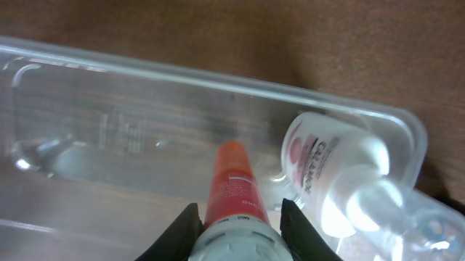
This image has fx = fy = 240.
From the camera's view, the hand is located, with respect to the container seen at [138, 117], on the right.
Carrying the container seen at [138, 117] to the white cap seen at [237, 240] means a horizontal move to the right in the frame.
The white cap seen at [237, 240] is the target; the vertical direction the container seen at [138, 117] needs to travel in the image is down.
